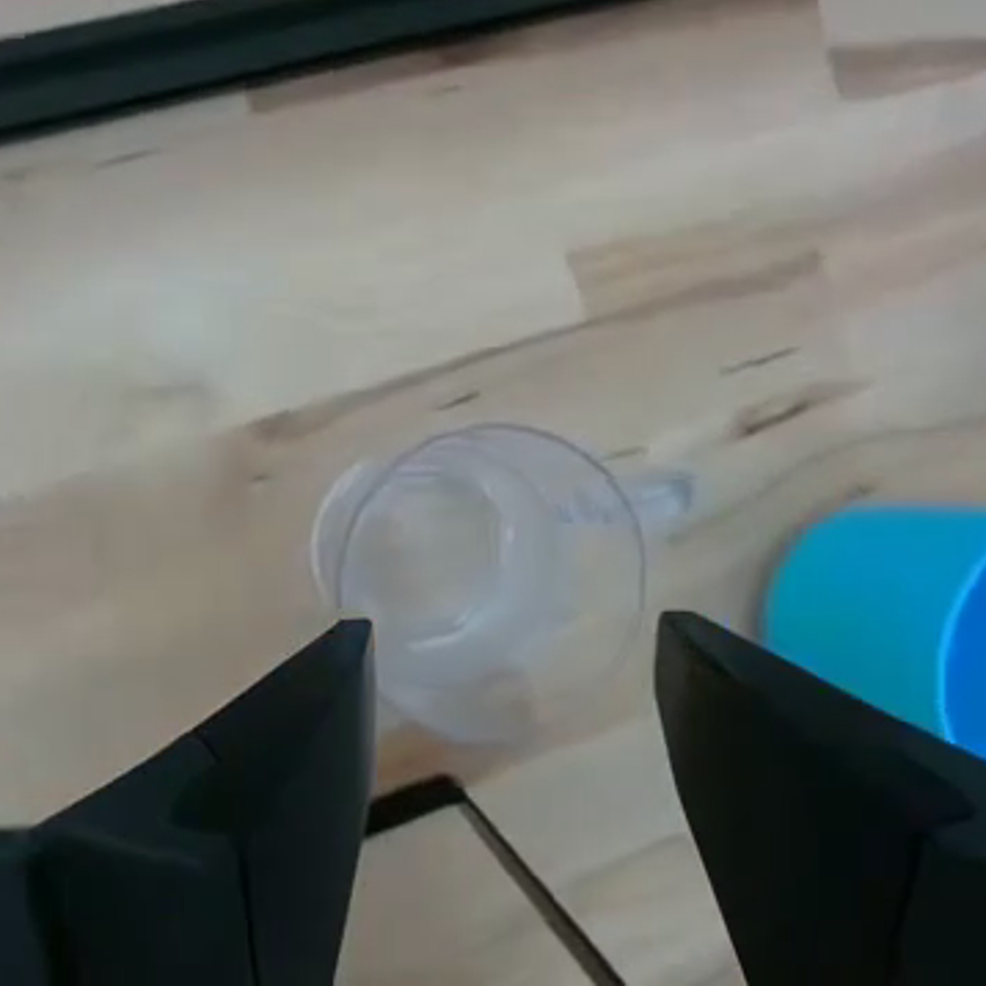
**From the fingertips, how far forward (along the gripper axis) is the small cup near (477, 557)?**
Around 16.6cm.

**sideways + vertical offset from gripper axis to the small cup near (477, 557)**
Right 0.4cm; down 6.0cm.

